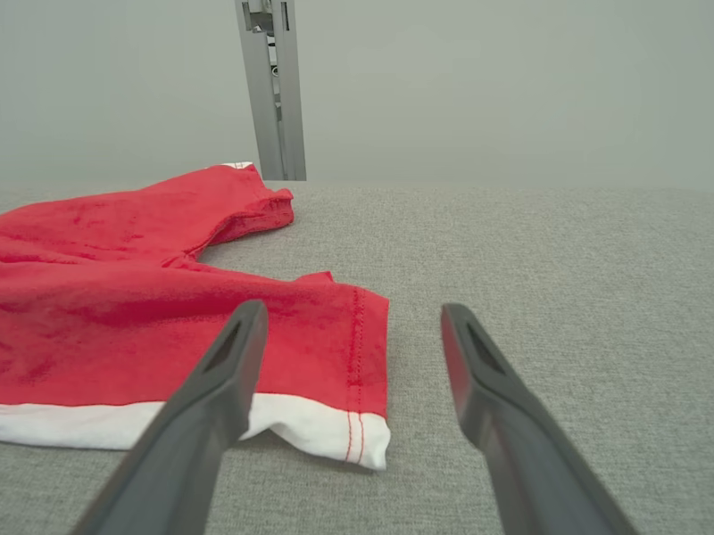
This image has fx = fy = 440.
Looking at the spot at pixel (548,184) and the spot at pixel (422,501), the one further back is the spot at pixel (548,184).
distance from the spot at pixel (115,371) to the spot at pixel (422,501) is roughly 15cm
Taking depth into account, the spot at pixel (304,193) and the garment located at (62,316) are 24cm apart.
The camera is separated from the garment located at (62,316) by 20cm.
